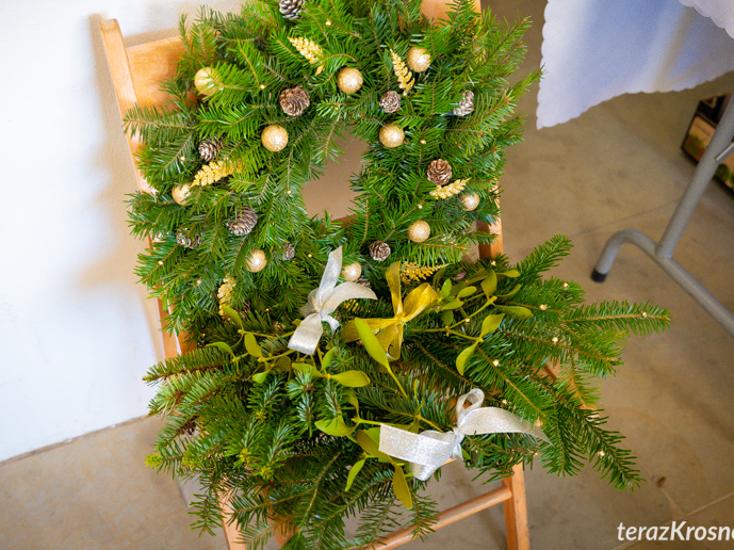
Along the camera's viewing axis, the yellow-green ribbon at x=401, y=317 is 44.3 inches out.
